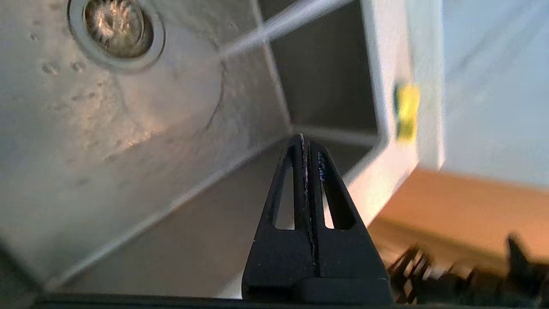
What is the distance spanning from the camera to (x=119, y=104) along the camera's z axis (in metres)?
0.387

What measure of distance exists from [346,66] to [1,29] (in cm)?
44.6

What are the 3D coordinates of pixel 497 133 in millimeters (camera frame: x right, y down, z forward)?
(374, -41, 463)

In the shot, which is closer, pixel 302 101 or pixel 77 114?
pixel 77 114

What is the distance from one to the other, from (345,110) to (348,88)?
4.2cm

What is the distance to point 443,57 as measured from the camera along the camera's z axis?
0.467 metres

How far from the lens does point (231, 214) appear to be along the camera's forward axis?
41.2 centimetres

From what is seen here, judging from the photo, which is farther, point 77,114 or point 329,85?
point 329,85

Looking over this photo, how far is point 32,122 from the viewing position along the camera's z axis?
0.324 meters

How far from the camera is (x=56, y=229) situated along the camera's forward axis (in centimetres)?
35.2

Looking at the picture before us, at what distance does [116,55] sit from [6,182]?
0.201 meters

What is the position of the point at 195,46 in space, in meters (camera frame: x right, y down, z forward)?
(-0.131, -0.184, 0.456)

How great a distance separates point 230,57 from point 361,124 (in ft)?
0.874

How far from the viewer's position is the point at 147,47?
0.405 meters

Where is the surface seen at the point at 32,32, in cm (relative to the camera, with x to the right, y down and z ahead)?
(-27.9, -14.4, 31.6)

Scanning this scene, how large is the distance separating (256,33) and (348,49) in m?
0.194

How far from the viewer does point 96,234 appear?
0.385 metres

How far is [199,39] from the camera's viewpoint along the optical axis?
18.04 inches

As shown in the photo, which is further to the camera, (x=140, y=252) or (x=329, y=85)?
(x=329, y=85)

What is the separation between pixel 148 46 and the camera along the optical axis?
0.406m

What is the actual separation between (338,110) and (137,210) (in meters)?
0.378
